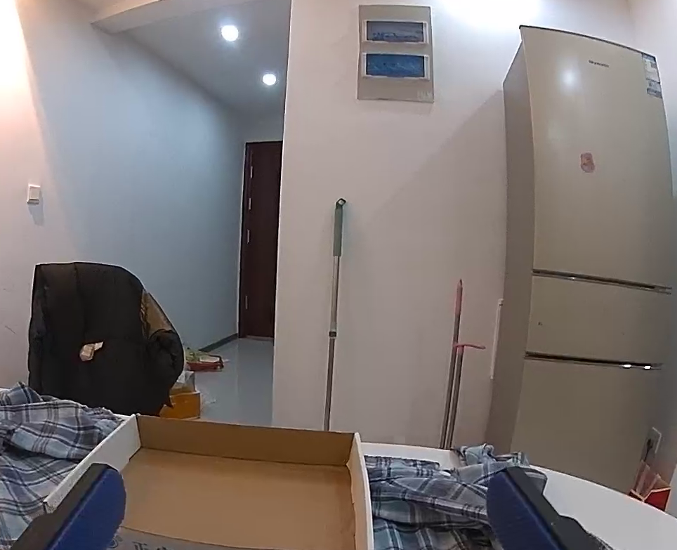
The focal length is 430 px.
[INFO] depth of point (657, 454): 126 cm
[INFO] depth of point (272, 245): 460 cm
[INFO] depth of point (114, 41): 228 cm
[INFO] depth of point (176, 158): 326 cm
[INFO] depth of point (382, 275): 177 cm
